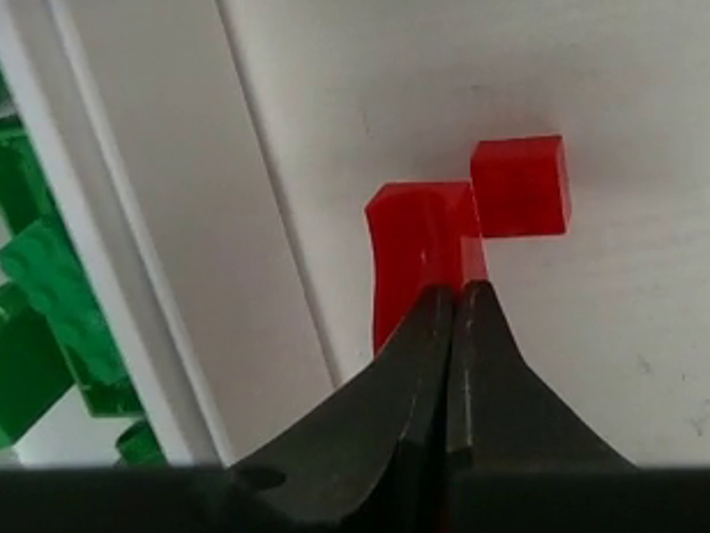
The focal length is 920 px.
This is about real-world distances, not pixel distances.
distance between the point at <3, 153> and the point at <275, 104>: 5.0 centimetres
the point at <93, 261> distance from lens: 14.5 centimetres
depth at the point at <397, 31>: 16.2 centimetres
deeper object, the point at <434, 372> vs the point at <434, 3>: the point at <434, 3>
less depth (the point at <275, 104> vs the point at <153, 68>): the point at <153, 68>
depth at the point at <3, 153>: 17.8 centimetres
